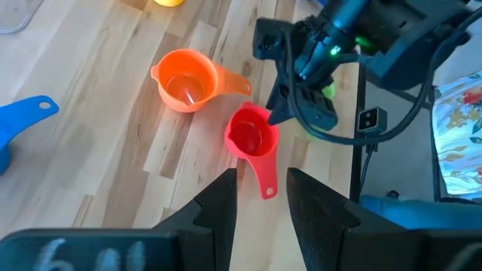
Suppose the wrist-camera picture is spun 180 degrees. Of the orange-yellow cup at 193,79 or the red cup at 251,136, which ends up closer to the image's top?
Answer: the red cup
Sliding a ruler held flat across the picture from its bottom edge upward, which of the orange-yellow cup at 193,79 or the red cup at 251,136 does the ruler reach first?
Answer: the red cup
